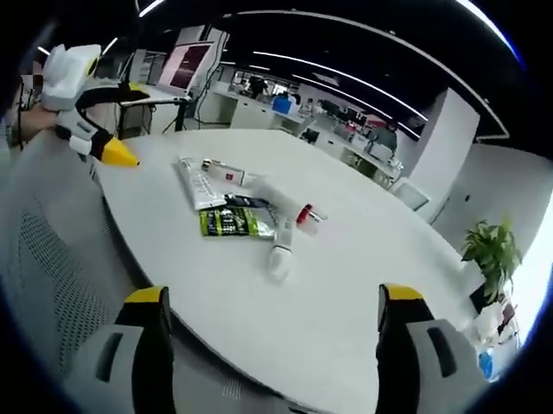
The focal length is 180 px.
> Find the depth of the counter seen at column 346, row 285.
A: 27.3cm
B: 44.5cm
A
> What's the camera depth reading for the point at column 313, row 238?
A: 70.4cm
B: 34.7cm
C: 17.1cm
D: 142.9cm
B
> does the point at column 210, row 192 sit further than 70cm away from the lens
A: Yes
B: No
B
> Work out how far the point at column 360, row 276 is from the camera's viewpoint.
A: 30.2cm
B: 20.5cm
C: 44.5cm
A
